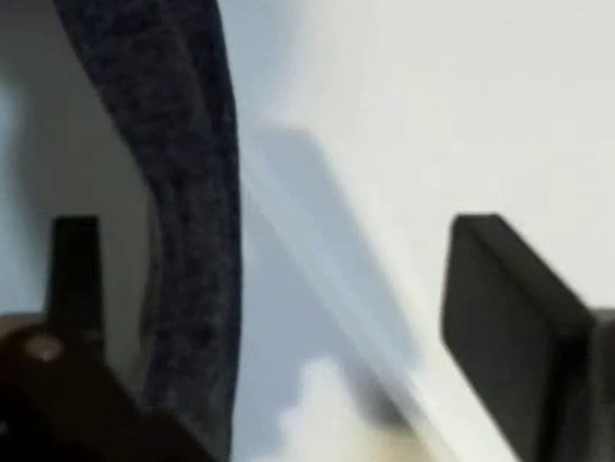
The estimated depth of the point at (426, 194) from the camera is 0.254 m.
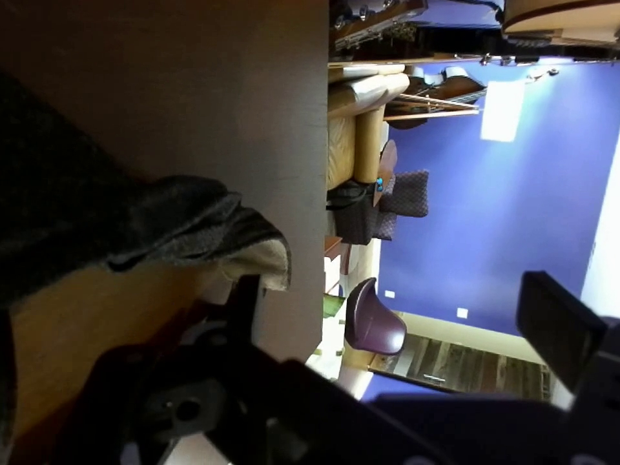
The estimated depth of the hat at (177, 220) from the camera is 0.174 m.
